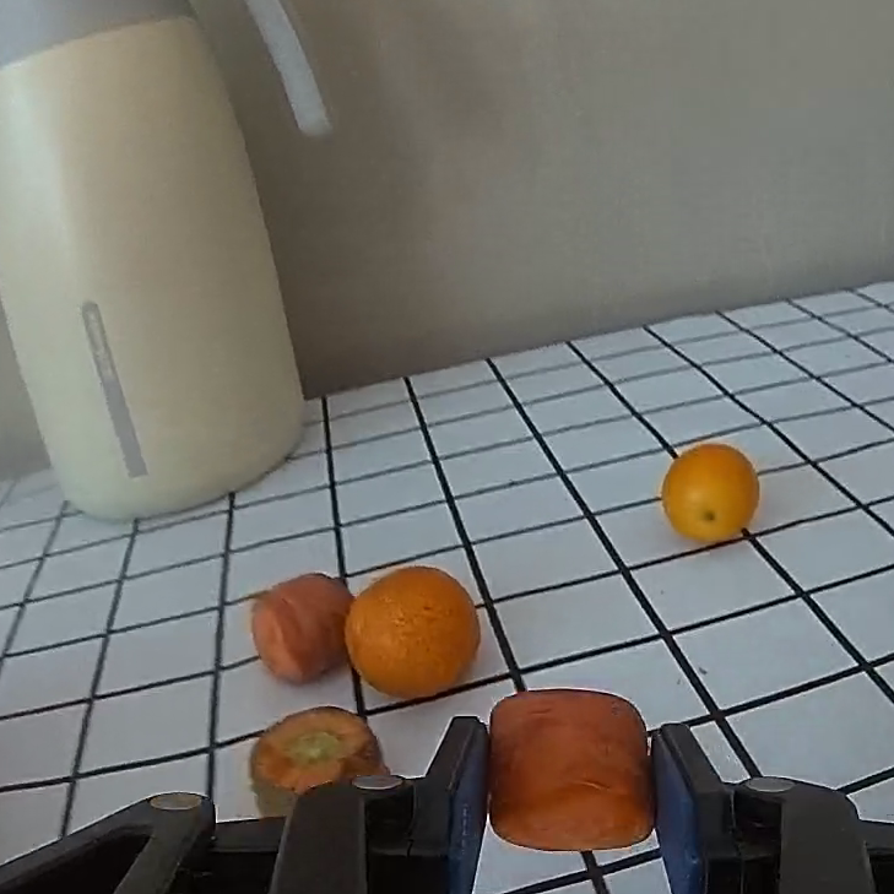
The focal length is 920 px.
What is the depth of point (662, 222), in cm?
53.4
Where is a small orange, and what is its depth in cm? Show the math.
Location: (412, 626)
Opposite edges: (352, 664), (471, 604)
Apparent size = √((471 - 352)² + (664 - 604)²) = 133 px
True size ≈ 3.8 cm
Distance from the camera = focal length × true size / apparent size = 920 × 3.8 / 133 = 26.3 cm
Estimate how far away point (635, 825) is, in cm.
13.3
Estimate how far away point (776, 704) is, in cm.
24.4
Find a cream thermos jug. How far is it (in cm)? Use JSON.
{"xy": [133, 254], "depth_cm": 33.6}
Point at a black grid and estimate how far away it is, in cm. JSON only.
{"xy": [85, 664], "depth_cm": 29.6}
